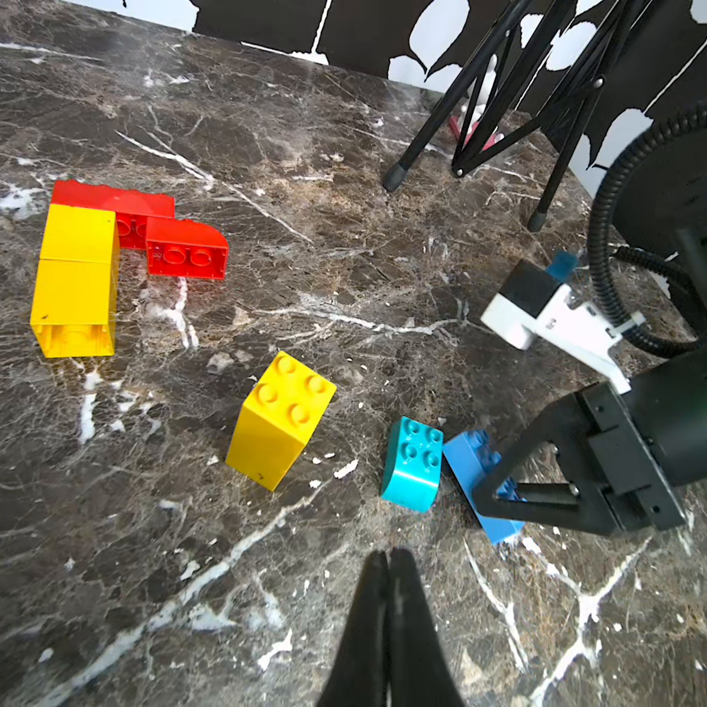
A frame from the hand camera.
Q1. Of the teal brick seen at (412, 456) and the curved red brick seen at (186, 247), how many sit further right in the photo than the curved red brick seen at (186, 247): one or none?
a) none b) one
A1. b)

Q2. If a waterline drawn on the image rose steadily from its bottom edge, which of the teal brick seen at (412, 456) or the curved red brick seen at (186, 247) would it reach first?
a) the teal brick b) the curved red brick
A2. a)

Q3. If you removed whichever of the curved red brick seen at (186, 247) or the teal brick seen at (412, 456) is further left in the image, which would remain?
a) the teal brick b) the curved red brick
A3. a)

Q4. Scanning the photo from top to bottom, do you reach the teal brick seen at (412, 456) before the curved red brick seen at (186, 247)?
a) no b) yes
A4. a)

